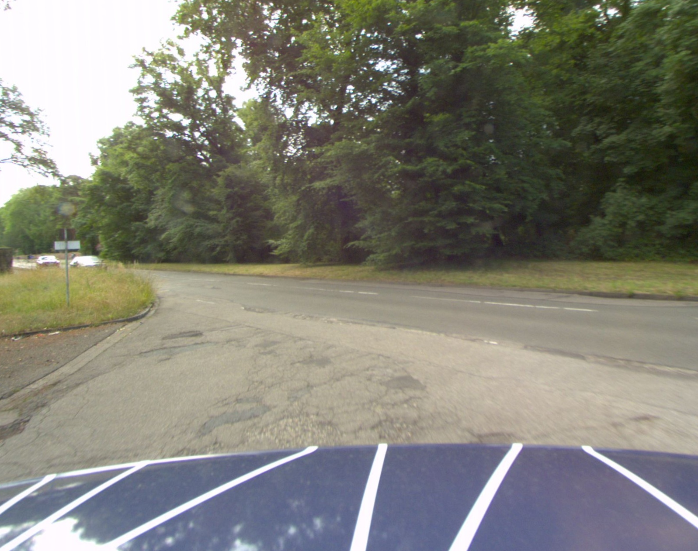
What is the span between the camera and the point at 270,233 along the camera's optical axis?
32413 millimetres

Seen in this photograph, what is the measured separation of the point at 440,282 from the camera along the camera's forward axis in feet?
49.3

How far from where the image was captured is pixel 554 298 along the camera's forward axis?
11.3 m

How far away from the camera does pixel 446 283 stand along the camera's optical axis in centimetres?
1460

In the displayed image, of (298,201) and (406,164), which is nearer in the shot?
(406,164)

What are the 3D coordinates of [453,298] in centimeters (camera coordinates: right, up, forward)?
(327, -70, 1211)

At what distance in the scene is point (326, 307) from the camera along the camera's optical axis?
10.9 m

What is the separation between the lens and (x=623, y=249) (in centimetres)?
1767

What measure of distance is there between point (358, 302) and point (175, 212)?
34067mm

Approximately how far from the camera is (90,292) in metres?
12.6

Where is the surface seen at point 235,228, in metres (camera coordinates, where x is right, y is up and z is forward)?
(-8.72, 3.76, 31.94)

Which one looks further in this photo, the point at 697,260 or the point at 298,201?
the point at 298,201

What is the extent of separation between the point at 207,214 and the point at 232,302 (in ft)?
76.9

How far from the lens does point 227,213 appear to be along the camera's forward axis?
32037 mm

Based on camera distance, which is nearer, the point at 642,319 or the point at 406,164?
the point at 642,319

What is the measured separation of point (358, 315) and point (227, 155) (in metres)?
31.6

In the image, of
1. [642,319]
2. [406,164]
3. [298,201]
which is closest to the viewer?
[642,319]

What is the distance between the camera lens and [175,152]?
121 ft

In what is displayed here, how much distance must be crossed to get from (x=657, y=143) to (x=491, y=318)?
13570 millimetres

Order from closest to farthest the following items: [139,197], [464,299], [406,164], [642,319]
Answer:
[642,319] → [464,299] → [406,164] → [139,197]

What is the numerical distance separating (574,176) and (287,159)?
2049cm

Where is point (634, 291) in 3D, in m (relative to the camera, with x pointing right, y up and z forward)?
(8.13, -0.46, 10.65)

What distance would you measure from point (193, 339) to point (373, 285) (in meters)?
9.52
